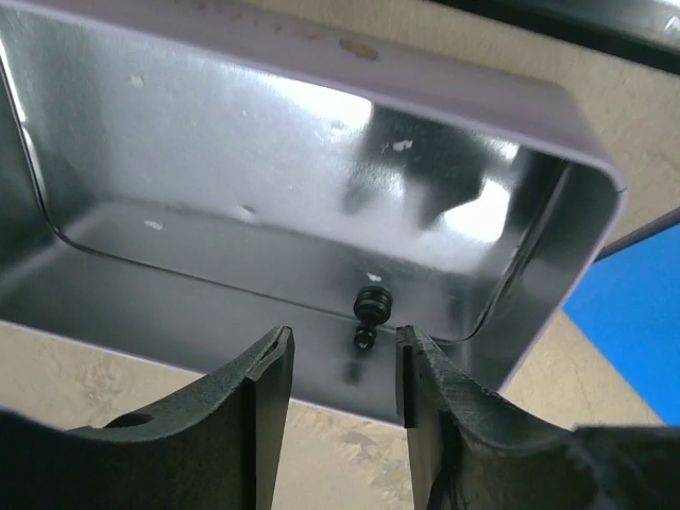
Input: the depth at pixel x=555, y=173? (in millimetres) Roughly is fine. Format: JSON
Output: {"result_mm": 141}
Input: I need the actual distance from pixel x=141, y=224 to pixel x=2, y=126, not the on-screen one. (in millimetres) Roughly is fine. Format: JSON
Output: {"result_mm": 55}
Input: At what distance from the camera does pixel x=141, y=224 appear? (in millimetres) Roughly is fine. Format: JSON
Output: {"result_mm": 193}
